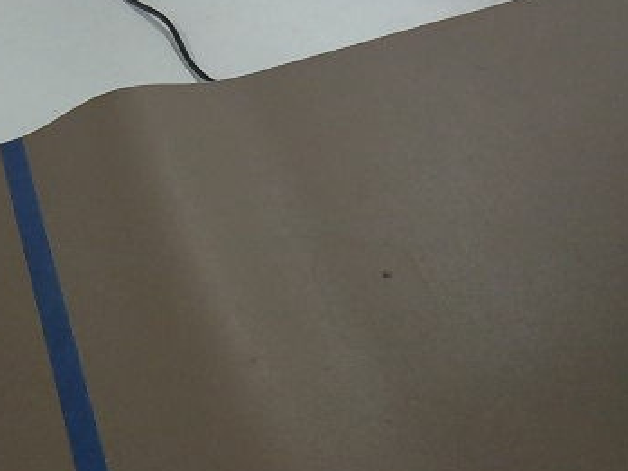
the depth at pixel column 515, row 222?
The camera is 32.8 centimeters from pixel column 515, row 222.
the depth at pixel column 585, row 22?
The camera is 39.2 centimeters from pixel column 585, row 22.
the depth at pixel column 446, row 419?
The camera is 28.1 centimeters from pixel column 446, row 419.
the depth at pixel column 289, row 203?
The camera is 33.0 centimeters from pixel column 289, row 203.
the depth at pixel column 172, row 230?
The camera is 32.0 centimeters from pixel column 172, row 230.
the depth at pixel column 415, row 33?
The camera is 38.6 centimeters from pixel column 415, row 33.
